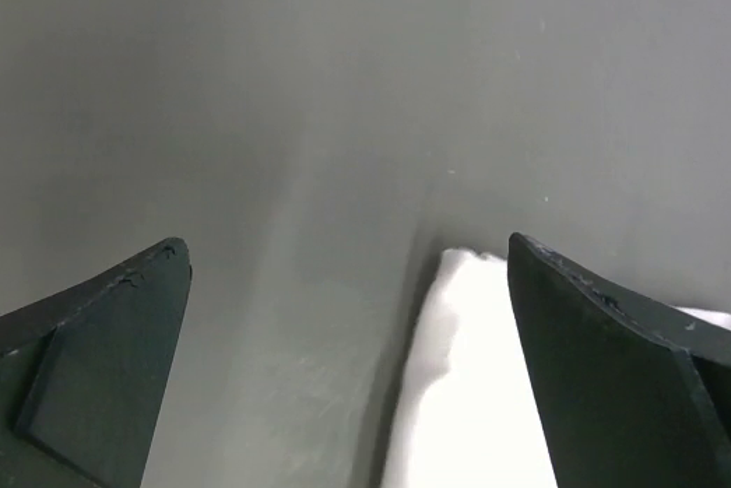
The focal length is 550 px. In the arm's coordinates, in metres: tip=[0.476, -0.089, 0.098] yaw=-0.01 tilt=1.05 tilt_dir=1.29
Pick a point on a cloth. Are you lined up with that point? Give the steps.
Cloth: pixel (467, 450)
Spot straight below the gripper: (263, 248)
Offset right in the image ≈ 0.079 m
Offset up in the image ≈ -0.082 m
Image right, in the arm's axes = (cos(yaw), sin(yaw)) = (cos(-0.01), sin(-0.01)) = (1.000, -0.010)
Image up, in the arm's axes = (-sin(yaw), cos(yaw)) = (0.010, 1.000)
Move = offset right · image right + offset up · image up = 0.079 · (1.000, -0.010) + (-0.082) · (0.010, 1.000) = (0.078, -0.083) m
Target = tip + move = (0.476, -0.089) + (0.078, -0.083) = (0.554, -0.172) m
Distance to move = √(0.078² + (-0.083)²) = 0.114 m
Lined up (within 0.02 m)? 0.114 ≥ 0.02, so no
